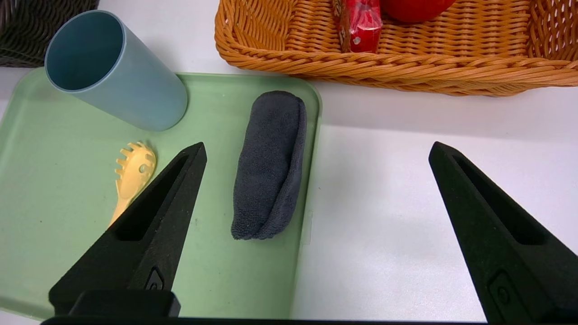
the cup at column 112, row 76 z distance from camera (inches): 8.4
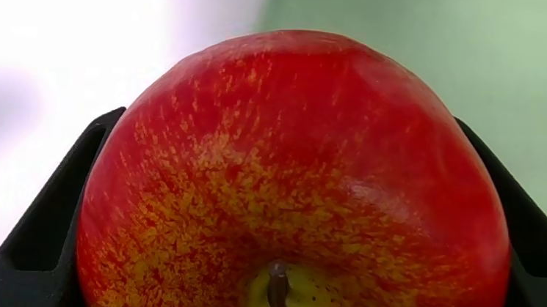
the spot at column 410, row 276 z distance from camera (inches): 2.8
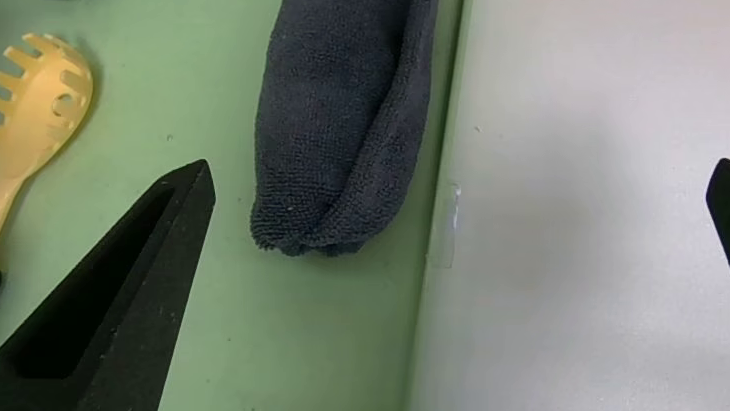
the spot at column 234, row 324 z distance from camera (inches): 9.7
